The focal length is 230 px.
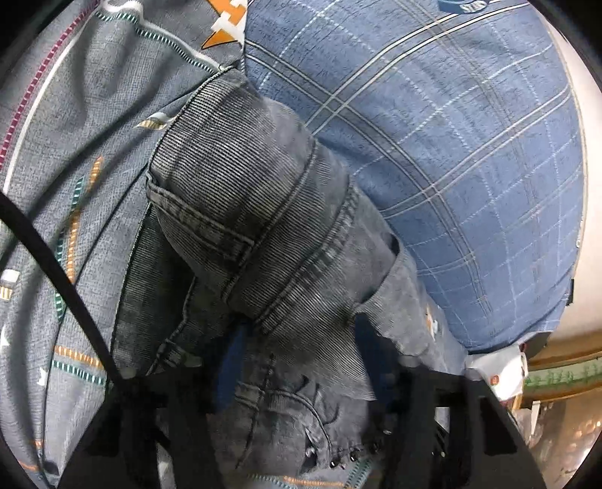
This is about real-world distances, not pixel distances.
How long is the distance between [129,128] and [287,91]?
185 millimetres

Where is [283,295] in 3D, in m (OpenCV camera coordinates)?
(-0.008, 0.019, 0.113)

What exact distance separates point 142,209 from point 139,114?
82mm

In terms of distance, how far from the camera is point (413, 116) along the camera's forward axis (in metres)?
0.214

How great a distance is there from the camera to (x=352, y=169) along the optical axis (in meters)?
0.281

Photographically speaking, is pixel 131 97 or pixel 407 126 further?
pixel 407 126

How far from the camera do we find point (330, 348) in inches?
4.89

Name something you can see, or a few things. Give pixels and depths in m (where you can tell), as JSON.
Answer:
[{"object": "blue plaid pillow", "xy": [452, 151], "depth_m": 0.232}, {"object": "grey patterned bedsheet", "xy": [68, 151]}]

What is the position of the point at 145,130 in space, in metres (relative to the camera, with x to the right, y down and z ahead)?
(-0.113, -0.091, 0.121)

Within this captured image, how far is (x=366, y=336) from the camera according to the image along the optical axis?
0.337ft

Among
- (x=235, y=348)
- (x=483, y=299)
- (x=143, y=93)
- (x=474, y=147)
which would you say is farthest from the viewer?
(x=483, y=299)

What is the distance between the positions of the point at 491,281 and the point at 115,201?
604mm

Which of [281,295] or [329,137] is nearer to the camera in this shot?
[281,295]

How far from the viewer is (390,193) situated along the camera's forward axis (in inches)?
11.69

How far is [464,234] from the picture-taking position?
31.7cm

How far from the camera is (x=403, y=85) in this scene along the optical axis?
0.190 meters

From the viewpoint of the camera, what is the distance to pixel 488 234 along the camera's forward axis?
0.305 meters

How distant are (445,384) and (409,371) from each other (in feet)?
0.053
